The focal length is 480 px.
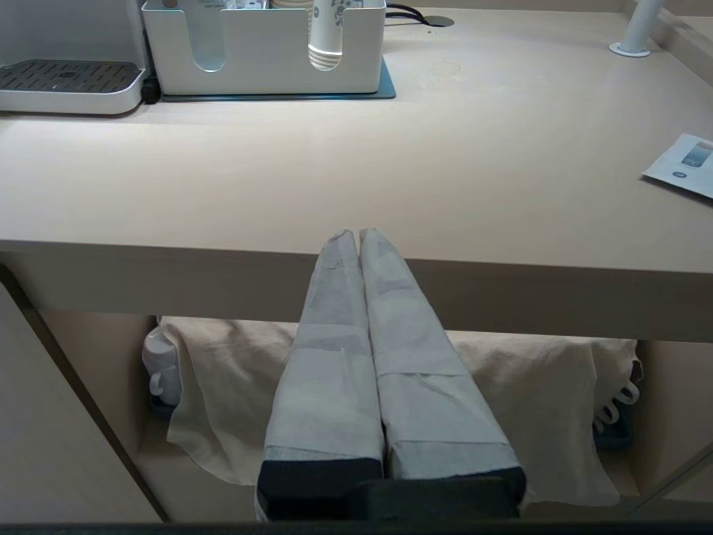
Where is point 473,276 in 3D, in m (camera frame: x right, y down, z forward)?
(0.098, 0.008, 0.424)

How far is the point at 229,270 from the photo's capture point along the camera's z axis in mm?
421

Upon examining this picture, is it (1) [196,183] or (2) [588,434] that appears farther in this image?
(2) [588,434]

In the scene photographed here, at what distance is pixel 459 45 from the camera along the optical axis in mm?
773

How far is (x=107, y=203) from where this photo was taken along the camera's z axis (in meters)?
0.441

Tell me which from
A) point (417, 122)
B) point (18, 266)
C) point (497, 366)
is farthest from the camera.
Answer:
point (497, 366)

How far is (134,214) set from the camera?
0.432m

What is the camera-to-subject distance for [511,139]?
56.7cm

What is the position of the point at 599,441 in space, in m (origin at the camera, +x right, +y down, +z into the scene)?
(0.394, 0.284, 0.818)

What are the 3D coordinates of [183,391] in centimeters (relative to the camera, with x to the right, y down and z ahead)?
(-27.3, 19.5, 73.7)

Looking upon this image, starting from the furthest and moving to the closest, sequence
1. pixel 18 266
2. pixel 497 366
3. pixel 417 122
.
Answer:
1. pixel 497 366
2. pixel 417 122
3. pixel 18 266

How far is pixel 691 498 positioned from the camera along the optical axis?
80.2 centimetres

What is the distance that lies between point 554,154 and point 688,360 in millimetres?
382

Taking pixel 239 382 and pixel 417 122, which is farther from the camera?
pixel 239 382

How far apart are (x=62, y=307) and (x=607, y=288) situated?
20.43 inches

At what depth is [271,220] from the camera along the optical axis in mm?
435

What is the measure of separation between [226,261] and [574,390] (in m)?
0.566

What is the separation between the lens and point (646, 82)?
696 mm

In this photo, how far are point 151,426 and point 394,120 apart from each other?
2.048ft

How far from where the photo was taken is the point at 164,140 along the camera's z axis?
528 millimetres

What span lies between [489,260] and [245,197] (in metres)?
0.230

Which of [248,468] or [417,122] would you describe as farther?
[248,468]

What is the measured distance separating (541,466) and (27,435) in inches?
30.38
